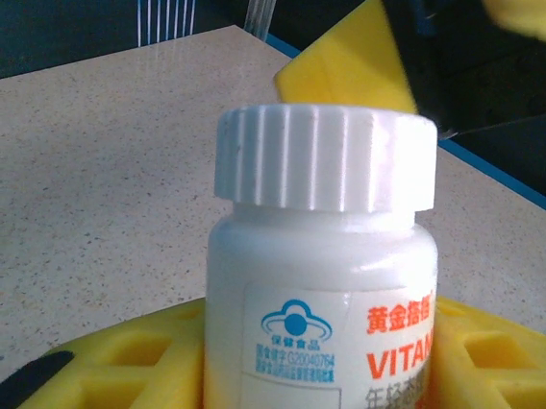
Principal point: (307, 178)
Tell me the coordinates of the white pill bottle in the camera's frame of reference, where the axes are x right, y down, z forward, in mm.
[2, 12, 53]
